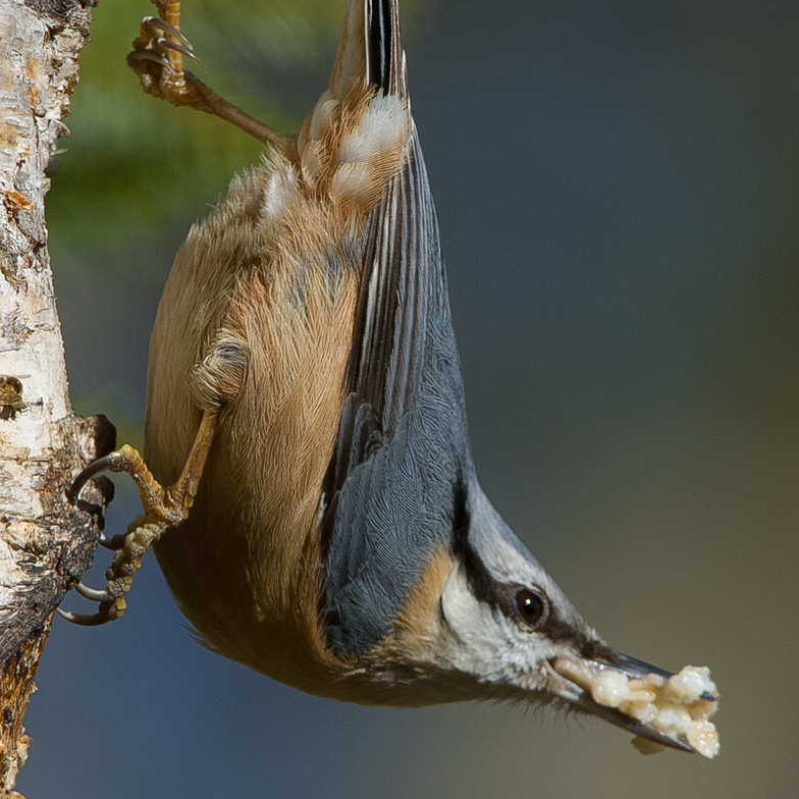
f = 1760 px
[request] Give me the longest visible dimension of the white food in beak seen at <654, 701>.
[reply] 2.6 centimeters
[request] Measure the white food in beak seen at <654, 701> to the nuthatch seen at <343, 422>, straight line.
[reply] 6.3 centimeters
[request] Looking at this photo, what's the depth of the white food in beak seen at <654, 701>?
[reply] 25.8 centimeters
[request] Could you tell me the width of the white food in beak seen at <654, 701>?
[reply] 1.1 centimeters
